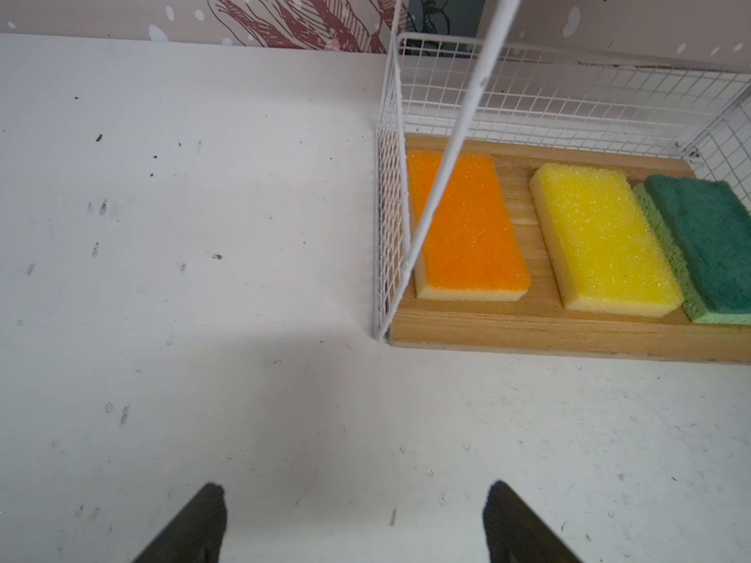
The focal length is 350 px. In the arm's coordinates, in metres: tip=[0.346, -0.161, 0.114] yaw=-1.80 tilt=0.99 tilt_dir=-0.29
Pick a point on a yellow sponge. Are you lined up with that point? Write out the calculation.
Yellow sponge: pixel (614, 274)
Going straight down, the gripper lands at: (330, 507)
Gap right in the picture ≈ 0.183 m
Gap up in the picture ≈ 0.125 m
Picture right, in the arm's axes = (cos(yaw), sin(yaw)) = (cos(-1.80), sin(-1.80)) = (-0.227, -0.974)
Picture up, in the arm's axes = (-sin(yaw), cos(yaw)) = (0.974, -0.227)
Move = gap right · picture right + gap up · picture up = 0.183 · (-0.227, -0.974) + 0.125 · (0.974, -0.227) = (0.080, -0.207) m
New position = tip + move = (0.346, -0.161) + (0.080, -0.207) = (0.426, -0.368) m
Length of the move = √(0.080² + (-0.207)²) = 0.222 m
Lined up (within 0.02 m)? 0.222 ≥ 0.02, so no
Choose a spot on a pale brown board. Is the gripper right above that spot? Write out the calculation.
Pale brown board: pixel (532, 325)
Going straight down, the gripper lands at: (330, 507)
Gap right in the picture ≈ 0.130 m
Gap up in the picture ≈ 0.097 m
Picture right, in the arm's axes = (cos(yaw), sin(yaw)) = (cos(-1.80), sin(-1.80)) = (-0.227, -0.974)
Picture up, in the arm's axes = (-sin(yaw), cos(yaw)) = (0.974, -0.227)
Move = gap right · picture right + gap up · picture up = 0.130 · (-0.227, -0.974) + 0.097 · (0.974, -0.227) = (0.065, -0.149) m
New position = tip + move = (0.346, -0.161) + (0.065, -0.149) = (0.411, -0.310) m
Length of the move = √(0.065² + (-0.149)²) = 0.163 m
Lined up (within 0.02 m)? 0.163 ≥ 0.02, so no
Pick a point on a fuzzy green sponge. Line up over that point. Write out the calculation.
Fuzzy green sponge: pixel (737, 287)
Going straight down, the gripper lands at: (330, 507)
Gap right in the picture ≈ 0.269 m
Gap up in the picture ≈ 0.118 m
Picture right, in the arm's axes = (cos(yaw), sin(yaw)) = (cos(-1.80), sin(-1.80)) = (-0.227, -0.974)
Picture up, in the arm's axes = (-sin(yaw), cos(yaw)) = (0.974, -0.227)
Move = gap right · picture right + gap up · picture up = 0.269 · (-0.227, -0.974) + 0.118 · (0.974, -0.227) = (0.054, -0.289) m
New position = tip + move = (0.346, -0.161) + (0.054, -0.289) = (0.400, -0.450) m
Length of the move = √(0.054² + (-0.289)²) = 0.294 m
Lined up to begin with (within 0.02 m)? 0.294 ≥ 0.02, so no
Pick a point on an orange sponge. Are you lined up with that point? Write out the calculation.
Orange sponge: pixel (471, 265)
Going straight down, the gripper lands at: (330, 507)
Gap right in the picture ≈ 0.085 m
Gap up in the picture ≈ 0.127 m
Picture right, in the arm's axes = (cos(yaw), sin(yaw)) = (cos(-1.80), sin(-1.80)) = (-0.227, -0.974)
Picture up, in the arm's axes = (-sin(yaw), cos(yaw)) = (0.974, -0.227)
Move = gap right · picture right + gap up · picture up = 0.085 · (-0.227, -0.974) + 0.127 · (0.974, -0.227) = (0.104, -0.112) m
New position = tip + move = (0.346, -0.161) + (0.104, -0.112) = (0.450, -0.273) m
Length of the move = √(0.104² + (-0.112)²) = 0.153 m
Lined up (within 0.02 m)? 0.153 ≥ 0.02, so no
